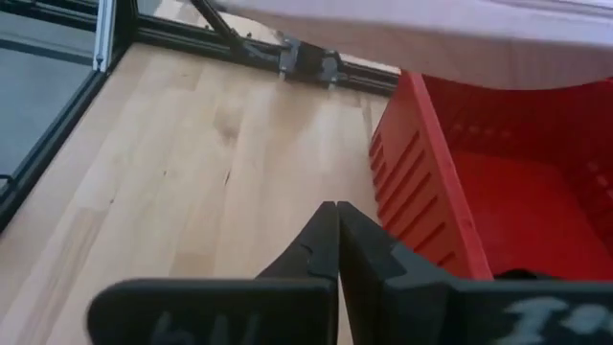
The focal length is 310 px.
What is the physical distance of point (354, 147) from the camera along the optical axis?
583mm

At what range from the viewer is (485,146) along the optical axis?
60.9 cm

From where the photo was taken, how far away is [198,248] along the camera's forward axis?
1.307 feet

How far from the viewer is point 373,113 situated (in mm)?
657

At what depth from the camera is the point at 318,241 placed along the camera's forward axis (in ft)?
0.244

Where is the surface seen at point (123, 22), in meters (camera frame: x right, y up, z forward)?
(-0.339, 0.275, 0.571)

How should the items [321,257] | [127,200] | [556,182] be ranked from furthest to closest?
1. [556,182]
2. [127,200]
3. [321,257]

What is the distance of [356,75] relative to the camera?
2.315 ft

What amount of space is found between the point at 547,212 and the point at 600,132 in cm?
16.8

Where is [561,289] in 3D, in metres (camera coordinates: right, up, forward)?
(0.029, -0.014, 0.035)

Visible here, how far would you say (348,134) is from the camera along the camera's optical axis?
0.599 meters

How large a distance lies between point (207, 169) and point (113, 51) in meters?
0.309

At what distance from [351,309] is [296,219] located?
0.379 metres

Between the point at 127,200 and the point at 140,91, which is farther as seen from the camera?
the point at 140,91

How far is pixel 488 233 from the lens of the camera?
511 millimetres

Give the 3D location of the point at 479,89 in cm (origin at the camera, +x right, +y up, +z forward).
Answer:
(28.7, 13.4, 51.1)

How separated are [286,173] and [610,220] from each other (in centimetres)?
55.6

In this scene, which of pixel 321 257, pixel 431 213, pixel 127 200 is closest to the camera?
pixel 321 257

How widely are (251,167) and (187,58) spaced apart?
29.3 cm

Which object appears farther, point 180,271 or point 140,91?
point 140,91

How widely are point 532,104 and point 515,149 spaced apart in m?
0.116

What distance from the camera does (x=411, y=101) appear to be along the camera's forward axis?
38.8 cm
